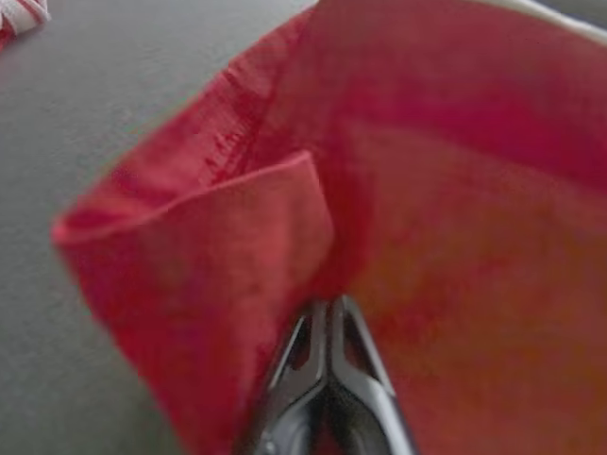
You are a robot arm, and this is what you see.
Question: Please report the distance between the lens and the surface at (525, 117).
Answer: It's roughly 12.1 centimetres from the lens.

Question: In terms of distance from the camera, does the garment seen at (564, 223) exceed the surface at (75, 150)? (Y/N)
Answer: N

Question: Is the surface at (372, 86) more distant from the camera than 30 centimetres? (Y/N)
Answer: N

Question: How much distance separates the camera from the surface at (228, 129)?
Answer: Its depth is about 12.7 centimetres.

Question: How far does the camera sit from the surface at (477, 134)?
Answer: Somewhere near 12.4 centimetres.

